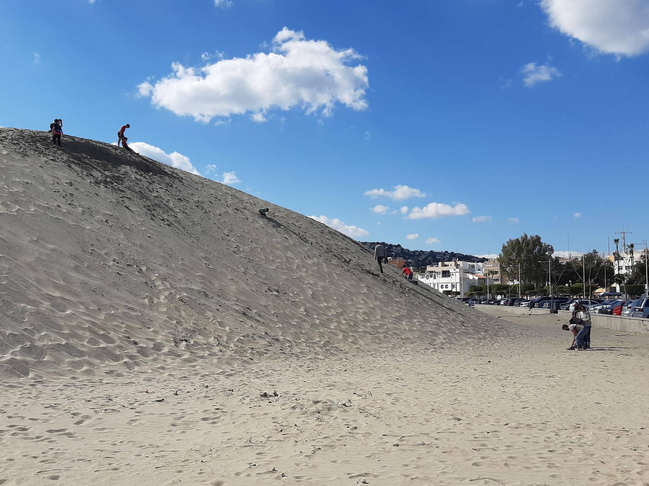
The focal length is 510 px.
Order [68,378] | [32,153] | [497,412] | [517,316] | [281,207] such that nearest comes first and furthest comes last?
1. [497,412]
2. [68,378]
3. [32,153]
4. [281,207]
5. [517,316]

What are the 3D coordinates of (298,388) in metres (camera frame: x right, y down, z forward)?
(-0.47, 2.57, 8.99)

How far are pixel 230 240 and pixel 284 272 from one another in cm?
279

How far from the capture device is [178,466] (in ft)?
16.1

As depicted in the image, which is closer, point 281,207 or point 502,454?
point 502,454

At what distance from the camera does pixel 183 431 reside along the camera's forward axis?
20.3ft

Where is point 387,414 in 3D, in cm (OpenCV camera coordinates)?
(90, 243, 720)

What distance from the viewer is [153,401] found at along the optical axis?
7.68 meters

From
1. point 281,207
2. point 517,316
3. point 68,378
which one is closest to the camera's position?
point 68,378

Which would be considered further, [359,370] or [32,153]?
[32,153]

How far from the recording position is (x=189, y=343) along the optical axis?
1207 cm

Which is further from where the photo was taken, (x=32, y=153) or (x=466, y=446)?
(x=32, y=153)

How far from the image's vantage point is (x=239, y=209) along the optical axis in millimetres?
24844

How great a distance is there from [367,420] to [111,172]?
18.2 m

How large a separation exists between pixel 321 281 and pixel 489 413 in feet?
43.8

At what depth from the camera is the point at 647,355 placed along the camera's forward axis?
1514 cm

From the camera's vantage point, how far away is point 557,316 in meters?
35.9

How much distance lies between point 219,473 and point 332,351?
9516 millimetres

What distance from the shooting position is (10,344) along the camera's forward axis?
31.4 ft

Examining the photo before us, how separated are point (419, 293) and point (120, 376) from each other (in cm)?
1685

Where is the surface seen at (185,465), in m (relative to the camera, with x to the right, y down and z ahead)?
(-1.36, 2.17, 4.96)

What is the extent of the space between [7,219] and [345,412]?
12.3m

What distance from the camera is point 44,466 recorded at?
482 cm
